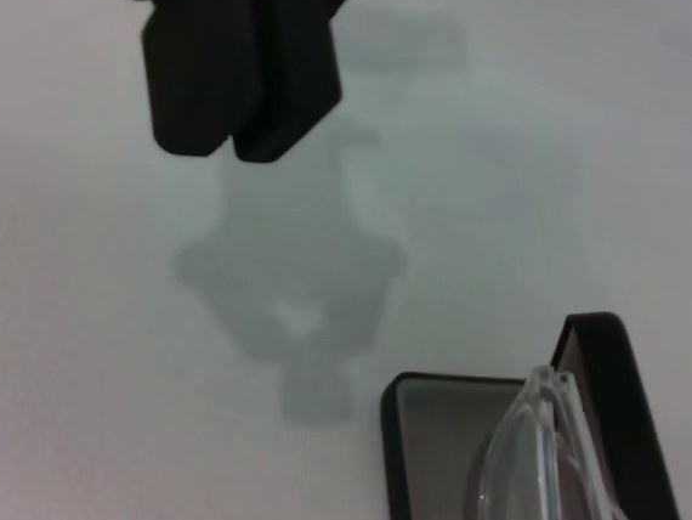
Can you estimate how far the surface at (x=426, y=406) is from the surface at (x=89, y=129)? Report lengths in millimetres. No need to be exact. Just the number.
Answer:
168
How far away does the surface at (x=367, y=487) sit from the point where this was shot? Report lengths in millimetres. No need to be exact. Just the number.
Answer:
254
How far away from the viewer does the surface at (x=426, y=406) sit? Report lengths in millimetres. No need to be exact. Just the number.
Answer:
267
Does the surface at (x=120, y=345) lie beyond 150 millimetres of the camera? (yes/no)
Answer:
yes
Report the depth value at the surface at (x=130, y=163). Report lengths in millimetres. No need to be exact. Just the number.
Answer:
290
